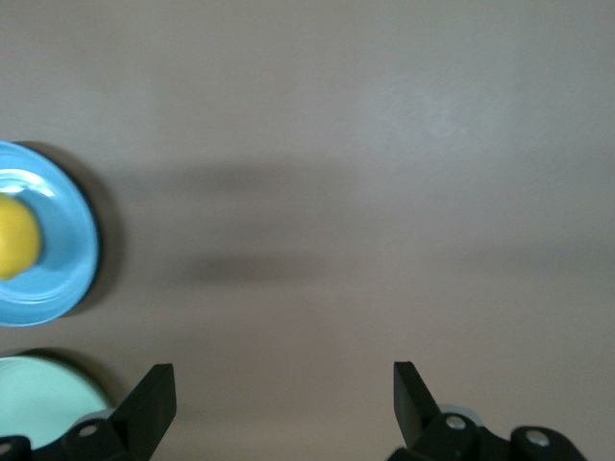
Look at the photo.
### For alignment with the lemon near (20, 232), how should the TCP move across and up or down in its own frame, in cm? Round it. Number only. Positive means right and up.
[-27, 4]

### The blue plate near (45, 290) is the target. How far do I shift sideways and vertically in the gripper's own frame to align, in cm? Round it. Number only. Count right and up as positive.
[-28, -3]

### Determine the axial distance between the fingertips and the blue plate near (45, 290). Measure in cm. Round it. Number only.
24

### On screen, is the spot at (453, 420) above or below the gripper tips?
below

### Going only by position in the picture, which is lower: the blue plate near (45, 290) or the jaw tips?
the jaw tips

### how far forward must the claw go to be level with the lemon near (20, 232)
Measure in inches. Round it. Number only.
8

